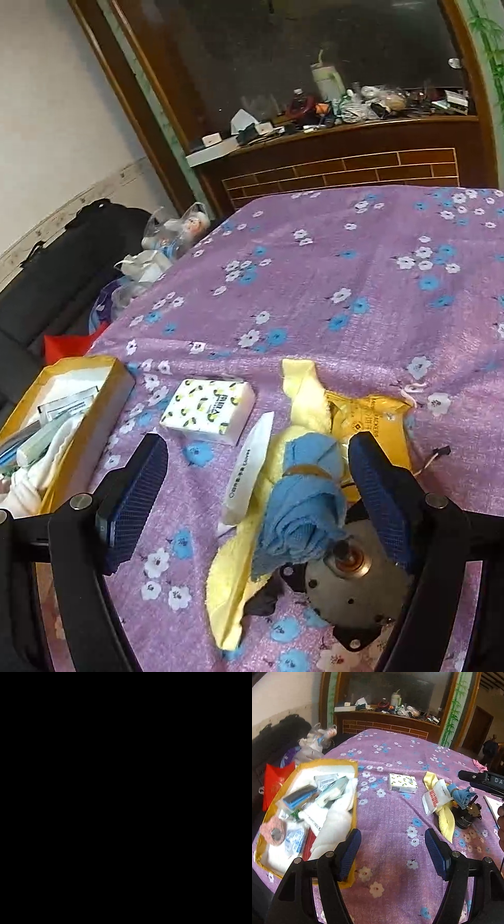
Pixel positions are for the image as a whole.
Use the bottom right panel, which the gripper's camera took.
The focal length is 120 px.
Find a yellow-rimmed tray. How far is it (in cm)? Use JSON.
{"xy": [355, 796], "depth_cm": 21.1}
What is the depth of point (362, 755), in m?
0.417
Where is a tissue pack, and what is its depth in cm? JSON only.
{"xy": [403, 786], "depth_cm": 29.7}
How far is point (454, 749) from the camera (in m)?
1.218
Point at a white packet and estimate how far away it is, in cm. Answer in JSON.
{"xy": [436, 796], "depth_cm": 26.7}
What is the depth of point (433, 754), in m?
0.555
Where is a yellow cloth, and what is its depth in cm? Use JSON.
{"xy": [446, 825], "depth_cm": 23.4}
